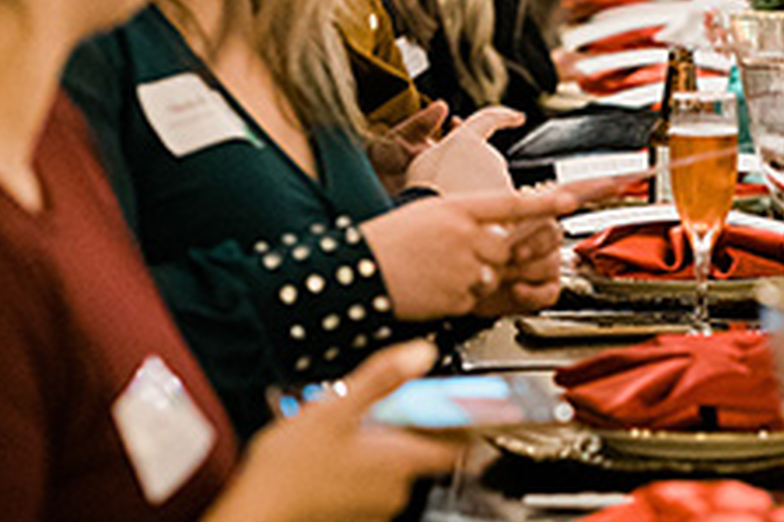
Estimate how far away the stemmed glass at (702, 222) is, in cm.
235.0
